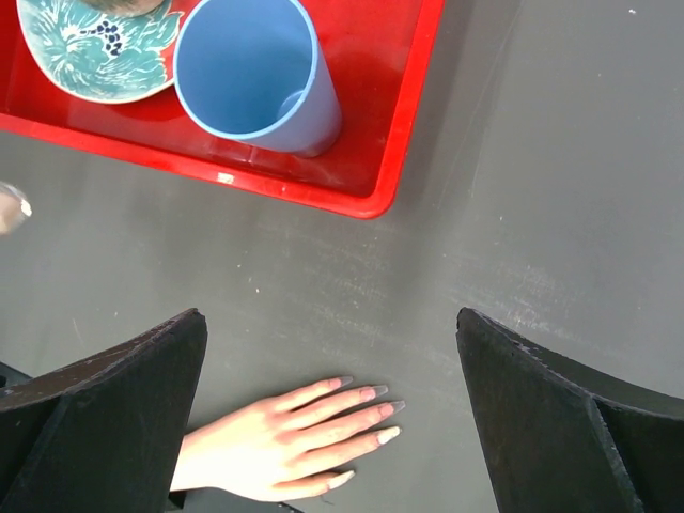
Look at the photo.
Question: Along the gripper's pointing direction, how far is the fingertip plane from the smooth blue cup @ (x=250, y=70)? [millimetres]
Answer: Looks like 218 millimetres.

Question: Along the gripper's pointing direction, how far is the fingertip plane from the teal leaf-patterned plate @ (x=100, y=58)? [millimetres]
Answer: Looks like 313 millimetres.

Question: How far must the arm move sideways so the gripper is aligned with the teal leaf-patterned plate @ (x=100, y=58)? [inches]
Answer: 8.7 inches left, roughly.

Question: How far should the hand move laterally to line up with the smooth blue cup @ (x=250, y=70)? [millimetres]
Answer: 61 millimetres left.

